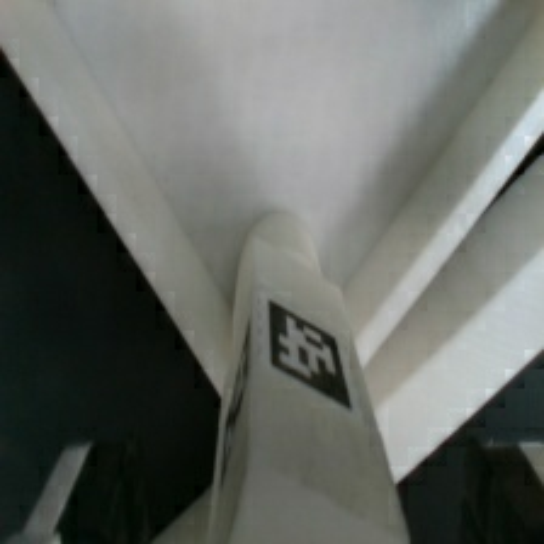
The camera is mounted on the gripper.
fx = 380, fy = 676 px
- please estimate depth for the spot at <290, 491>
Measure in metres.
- 0.063 metres or so.
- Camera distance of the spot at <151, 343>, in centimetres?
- Its depth is about 16.2 centimetres.
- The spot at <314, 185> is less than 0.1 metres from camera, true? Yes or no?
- No.
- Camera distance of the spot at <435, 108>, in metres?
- Roughly 0.144 metres.
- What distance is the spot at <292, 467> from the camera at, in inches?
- 2.6 inches, roughly.
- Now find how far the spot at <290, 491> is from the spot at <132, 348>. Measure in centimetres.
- Best guess: 11.7 centimetres.
